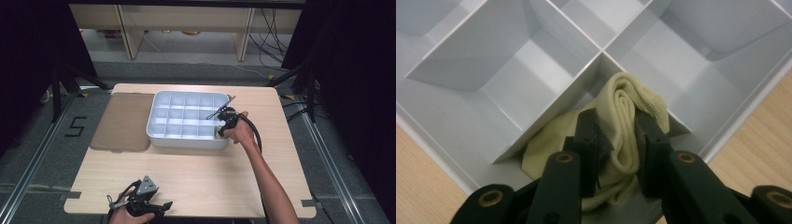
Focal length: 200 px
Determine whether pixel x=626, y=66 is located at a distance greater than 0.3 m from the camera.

no

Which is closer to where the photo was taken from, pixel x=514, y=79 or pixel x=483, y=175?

pixel x=483, y=175

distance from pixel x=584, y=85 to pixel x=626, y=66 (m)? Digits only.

0.056

